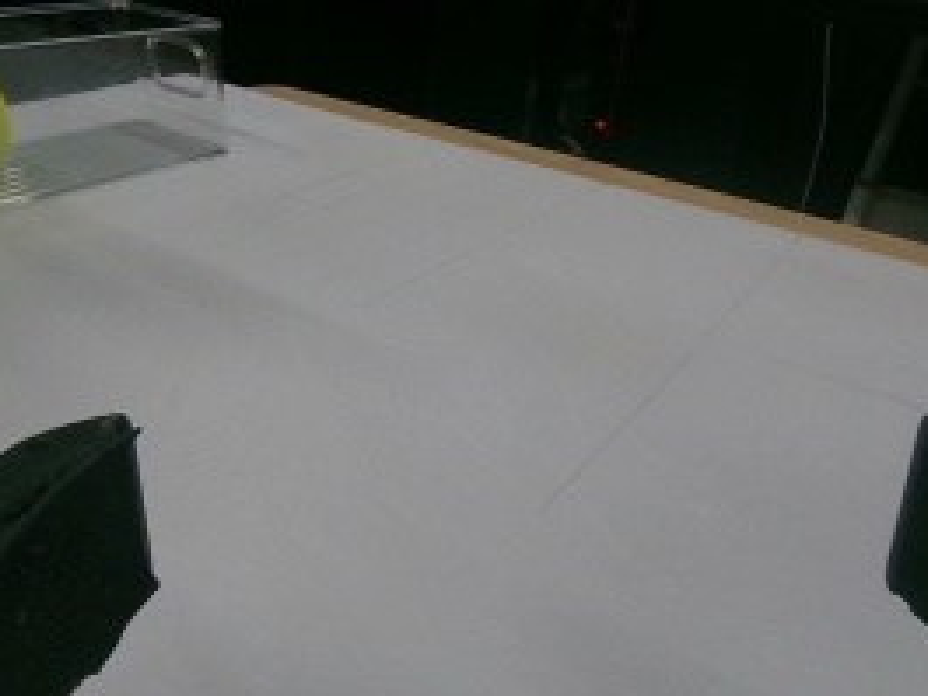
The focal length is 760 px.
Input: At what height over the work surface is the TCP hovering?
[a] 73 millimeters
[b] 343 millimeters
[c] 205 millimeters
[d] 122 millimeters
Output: a
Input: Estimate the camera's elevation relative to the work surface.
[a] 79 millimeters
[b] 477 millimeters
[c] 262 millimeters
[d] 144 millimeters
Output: d
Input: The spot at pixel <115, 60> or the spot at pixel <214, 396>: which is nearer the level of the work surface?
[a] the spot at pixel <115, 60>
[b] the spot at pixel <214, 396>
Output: b
